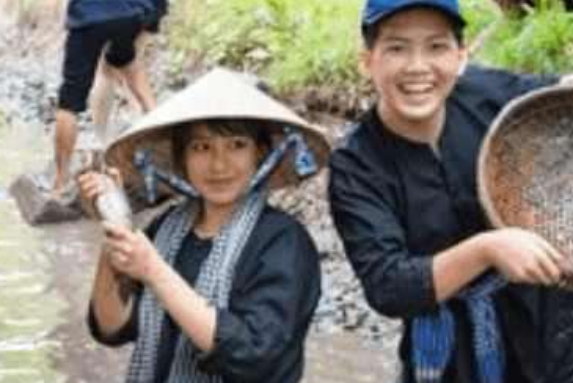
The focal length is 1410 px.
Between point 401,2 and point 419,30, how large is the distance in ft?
0.32

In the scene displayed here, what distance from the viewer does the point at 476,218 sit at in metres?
3.73

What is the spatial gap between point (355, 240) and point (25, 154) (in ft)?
29.2

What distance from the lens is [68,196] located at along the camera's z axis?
8998 mm

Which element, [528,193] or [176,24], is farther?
[176,24]

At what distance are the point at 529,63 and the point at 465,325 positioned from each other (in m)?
3.50

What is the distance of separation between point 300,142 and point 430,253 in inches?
19.4

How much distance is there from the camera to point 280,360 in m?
3.42

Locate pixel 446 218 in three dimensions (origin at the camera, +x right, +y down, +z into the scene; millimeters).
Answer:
(414, 71, 3710)

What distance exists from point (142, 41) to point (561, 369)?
6.26 meters

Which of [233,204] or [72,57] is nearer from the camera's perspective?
[233,204]

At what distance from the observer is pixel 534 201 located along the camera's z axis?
3.77 metres

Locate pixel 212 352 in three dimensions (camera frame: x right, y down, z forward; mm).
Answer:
(-169, 367, 3211)

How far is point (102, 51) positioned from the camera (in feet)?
29.3

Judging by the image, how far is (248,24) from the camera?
10.3 meters

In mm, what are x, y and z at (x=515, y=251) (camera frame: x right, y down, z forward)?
(515, 136, 3240)

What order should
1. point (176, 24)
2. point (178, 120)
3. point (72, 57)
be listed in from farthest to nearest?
point (176, 24), point (72, 57), point (178, 120)

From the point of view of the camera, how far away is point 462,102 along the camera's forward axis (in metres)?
3.81

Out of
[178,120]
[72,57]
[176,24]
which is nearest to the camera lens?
[178,120]

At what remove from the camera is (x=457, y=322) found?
378 centimetres

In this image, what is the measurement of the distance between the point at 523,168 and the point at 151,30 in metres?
5.80

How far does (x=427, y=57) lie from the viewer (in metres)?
3.55
